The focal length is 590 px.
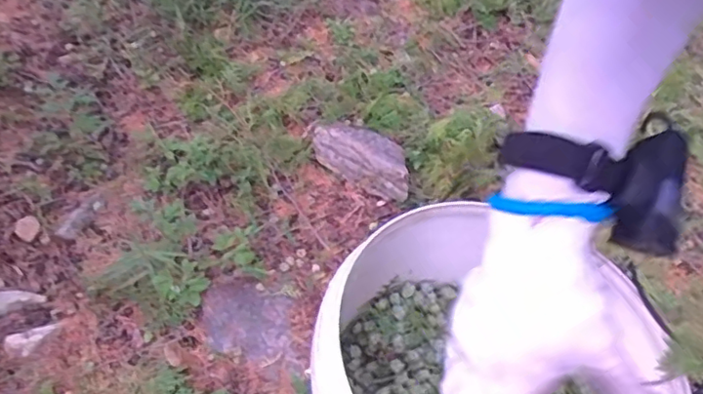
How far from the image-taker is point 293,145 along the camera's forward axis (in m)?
1.043

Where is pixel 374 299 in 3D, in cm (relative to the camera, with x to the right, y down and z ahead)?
(2.5, 11.0, 63.4)

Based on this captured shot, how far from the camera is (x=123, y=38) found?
3.738 feet

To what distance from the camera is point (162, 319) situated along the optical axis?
813 millimetres

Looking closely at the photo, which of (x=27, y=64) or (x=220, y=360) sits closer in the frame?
(x=220, y=360)

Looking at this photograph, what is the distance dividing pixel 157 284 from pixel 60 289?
0.644ft

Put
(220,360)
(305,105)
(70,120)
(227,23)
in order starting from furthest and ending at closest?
(227,23)
(305,105)
(70,120)
(220,360)

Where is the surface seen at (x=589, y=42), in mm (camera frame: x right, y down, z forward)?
(129, -84, 319)

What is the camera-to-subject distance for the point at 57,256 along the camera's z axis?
881mm

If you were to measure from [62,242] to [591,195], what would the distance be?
0.804 m

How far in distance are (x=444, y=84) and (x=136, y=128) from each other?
63.7cm

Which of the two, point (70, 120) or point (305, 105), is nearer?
point (70, 120)

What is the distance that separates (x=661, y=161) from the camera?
335mm

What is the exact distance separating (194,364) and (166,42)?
0.666 metres

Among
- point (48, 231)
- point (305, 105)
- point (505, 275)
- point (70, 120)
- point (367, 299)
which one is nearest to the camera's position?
point (505, 275)

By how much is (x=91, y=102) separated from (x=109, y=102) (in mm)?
35

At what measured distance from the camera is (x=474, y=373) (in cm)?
35.5

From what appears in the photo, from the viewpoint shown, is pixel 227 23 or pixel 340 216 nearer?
pixel 340 216

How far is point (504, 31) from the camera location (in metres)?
1.445

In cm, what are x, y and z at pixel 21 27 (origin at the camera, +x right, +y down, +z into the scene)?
(-65.3, -33.6, 117.1)

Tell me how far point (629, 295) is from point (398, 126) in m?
0.674

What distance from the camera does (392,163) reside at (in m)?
1.003

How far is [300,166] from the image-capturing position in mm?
1025
